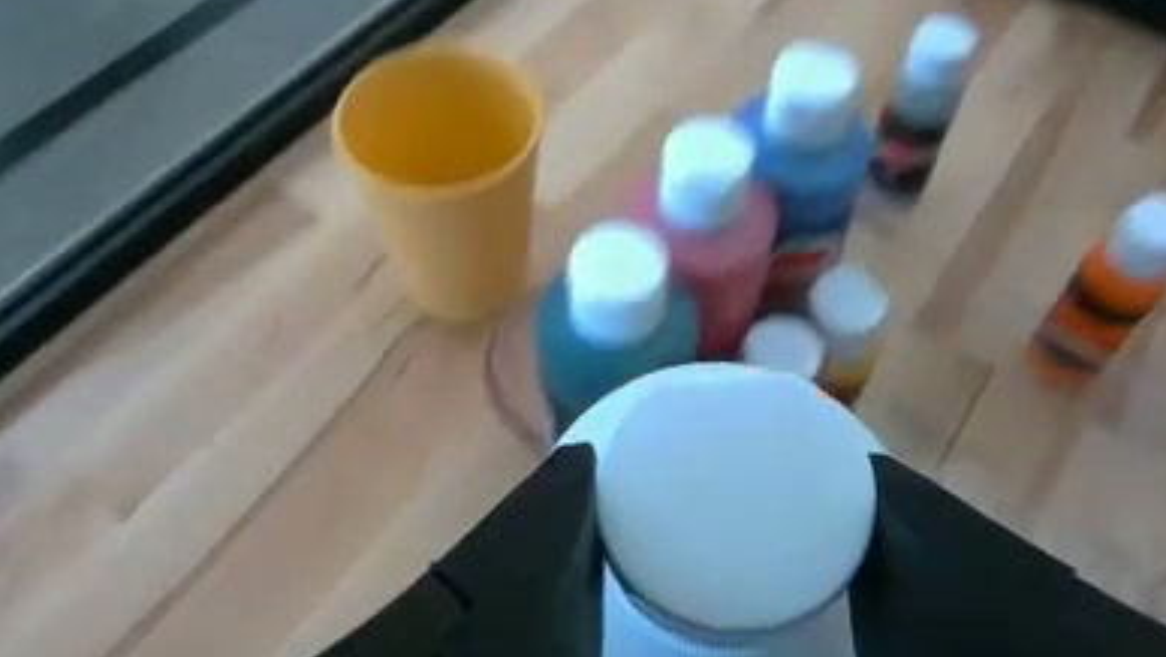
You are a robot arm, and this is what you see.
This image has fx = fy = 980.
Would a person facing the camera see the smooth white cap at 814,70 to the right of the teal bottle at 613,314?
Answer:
no
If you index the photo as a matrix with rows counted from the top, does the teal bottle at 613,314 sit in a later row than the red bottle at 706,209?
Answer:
yes
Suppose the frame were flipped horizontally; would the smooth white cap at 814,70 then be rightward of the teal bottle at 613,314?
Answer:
no
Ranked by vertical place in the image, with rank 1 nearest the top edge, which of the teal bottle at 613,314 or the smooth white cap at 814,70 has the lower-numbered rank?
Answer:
the smooth white cap
